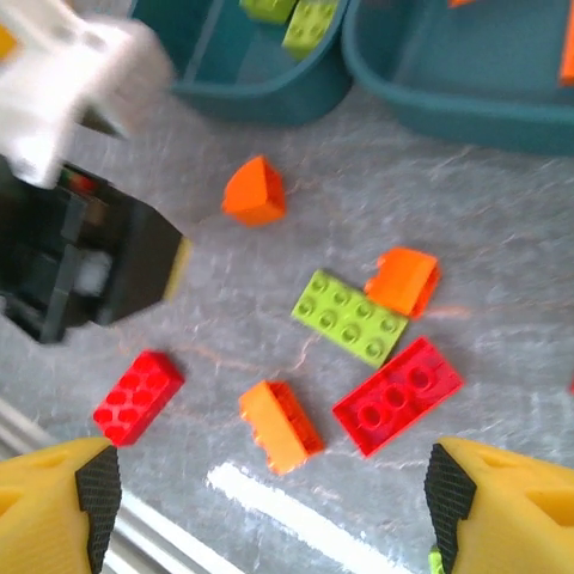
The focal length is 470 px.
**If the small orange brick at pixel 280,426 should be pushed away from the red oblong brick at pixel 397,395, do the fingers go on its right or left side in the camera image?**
right

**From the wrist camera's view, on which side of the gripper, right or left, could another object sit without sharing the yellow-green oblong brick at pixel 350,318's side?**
left

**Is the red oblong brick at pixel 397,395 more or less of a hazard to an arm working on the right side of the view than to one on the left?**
more

